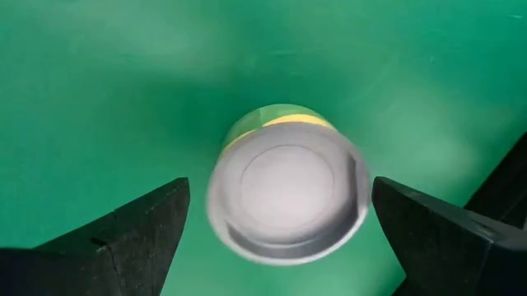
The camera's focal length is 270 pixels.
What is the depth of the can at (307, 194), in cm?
11.2
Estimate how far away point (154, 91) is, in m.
0.126
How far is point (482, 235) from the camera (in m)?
0.062
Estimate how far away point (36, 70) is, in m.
0.123
